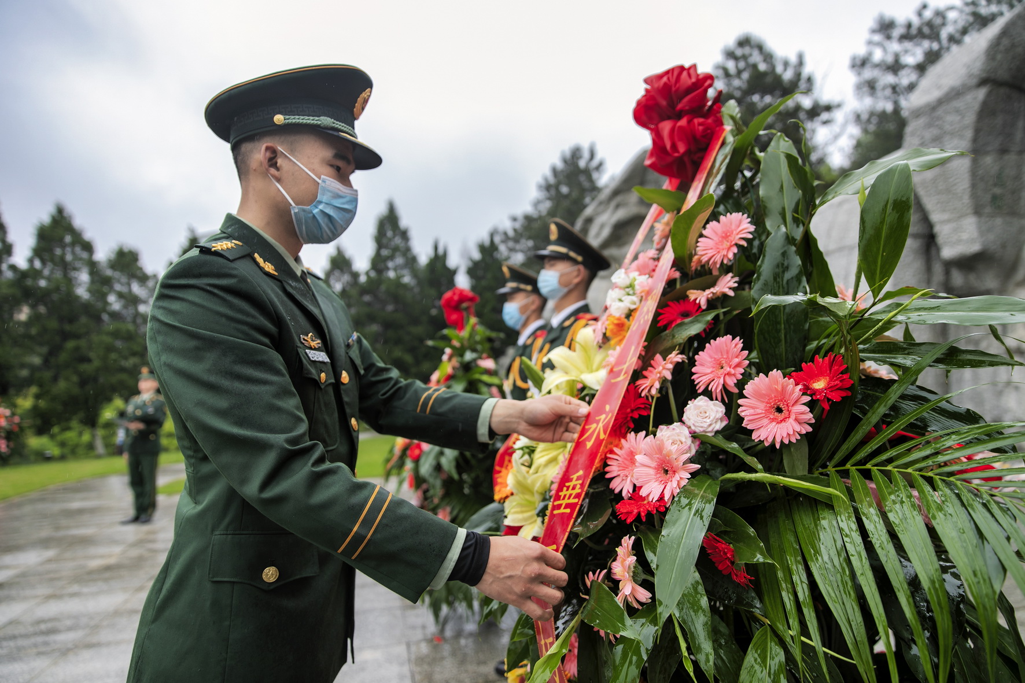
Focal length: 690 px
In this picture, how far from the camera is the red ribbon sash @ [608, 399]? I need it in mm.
It's 1092 millimetres away.
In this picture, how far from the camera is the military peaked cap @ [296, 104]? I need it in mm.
It's 1210 millimetres away.
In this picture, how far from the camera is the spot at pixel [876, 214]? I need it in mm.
It's 861 millimetres away.
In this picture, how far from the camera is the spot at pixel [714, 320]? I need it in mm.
It's 1112 millimetres away.
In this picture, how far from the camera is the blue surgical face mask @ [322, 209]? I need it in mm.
It's 1219 millimetres away.
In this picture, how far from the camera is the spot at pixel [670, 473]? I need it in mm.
It's 939 millimetres away.
